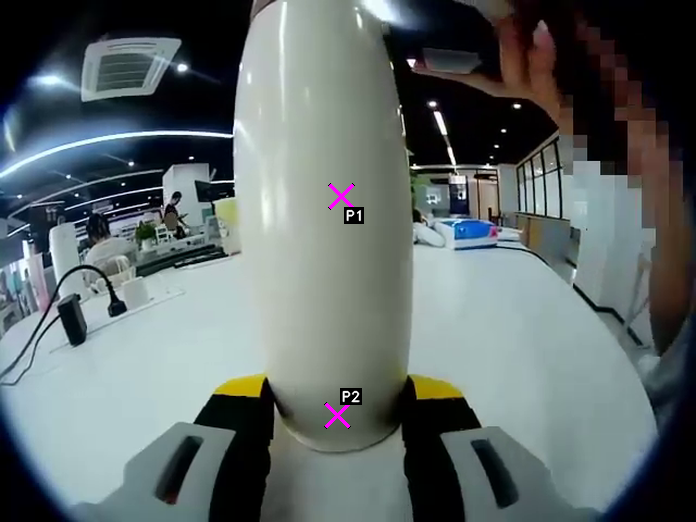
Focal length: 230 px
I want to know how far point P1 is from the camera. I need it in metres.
0.062
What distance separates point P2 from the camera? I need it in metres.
0.080
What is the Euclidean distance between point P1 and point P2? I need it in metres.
0.082
